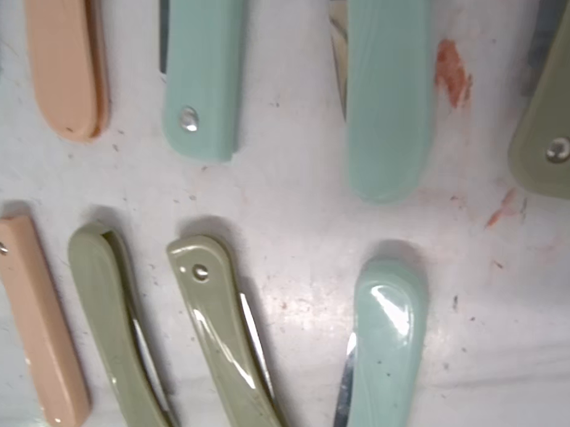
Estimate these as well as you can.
[request] Which of these two is further from the camera: the mint fruit knife at (384,370), the spot at pixel (526,84)?
[reply] Farther: the mint fruit knife at (384,370)
[request] Which of these two is further from the camera: the spot at pixel (196,358), the spot at pixel (146,100)?
[reply] Farther: the spot at pixel (196,358)
[request] Which of these two is further from the camera: the spot at pixel (131,328), the spot at pixel (422,159)?
[reply] Farther: the spot at pixel (131,328)
